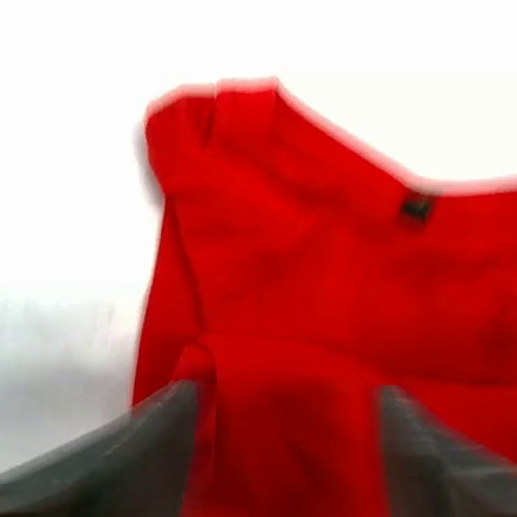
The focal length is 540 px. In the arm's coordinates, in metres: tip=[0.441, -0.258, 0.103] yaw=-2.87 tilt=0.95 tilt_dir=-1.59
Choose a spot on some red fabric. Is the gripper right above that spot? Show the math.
Red fabric: at (301, 296)
Spot straight below the gripper: (238, 382)
Error right in the image ≈ 0.032 m
Error up in the image ≈ 0.034 m
Image right, in the arm's axes = (cos(yaw), sin(yaw)) = (cos(-2.87), sin(-2.87)) = (-0.963, -0.268)
Image up, in the arm's axes = (-sin(yaw), cos(yaw)) = (0.268, -0.963)
Move = error right × image right + error up × image up = 0.032 × (-0.963, -0.268) + 0.034 × (0.268, -0.963) = (-0.022, -0.041) m
Target = tip + move = (0.441, -0.258) + (-0.022, -0.041) = (0.419, -0.299) m
Length of the move = √((-0.022)² + (-0.041)²) = 0.047 m
Lined up (within 0.02 m)? 0.047 ≥ 0.02, so no
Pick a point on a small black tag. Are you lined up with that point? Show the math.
Small black tag: at (417, 205)
Spot straight below the gripper: (238, 382)
Error right in the image ≈ 0.086 m
Error up in the image ≈ 0.076 m
Image right, in the arm's axes = (cos(yaw), sin(yaw)) = (cos(-2.87), sin(-2.87)) = (-0.963, -0.268)
Image up, in the arm's axes = (-sin(yaw), cos(yaw)) = (0.268, -0.963)
Move = error right × image right + error up × image up = 0.086 × (-0.963, -0.268) + 0.076 × (0.268, -0.963) = (-0.062, -0.096) m
Target = tip + move = (0.441, -0.258) + (-0.062, -0.096) = (0.379, -0.354) m
Length of the move = √((-0.062)² + (-0.096)²) = 0.114 m
Lined up (within 0.02 m)? 0.114 ≥ 0.02, so no
